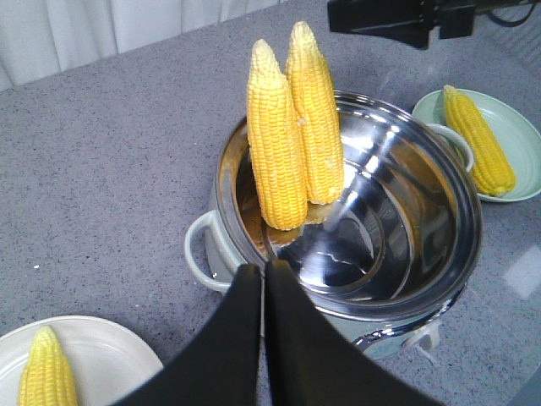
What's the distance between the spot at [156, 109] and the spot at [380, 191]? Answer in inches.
about 12.2 inches
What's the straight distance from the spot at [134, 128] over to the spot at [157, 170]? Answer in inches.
about 2.9 inches
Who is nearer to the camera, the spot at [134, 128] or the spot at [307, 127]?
the spot at [307, 127]
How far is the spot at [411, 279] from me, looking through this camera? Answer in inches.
about 15.6 inches
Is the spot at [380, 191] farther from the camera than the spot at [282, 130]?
yes
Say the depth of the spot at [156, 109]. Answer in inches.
about 22.1 inches
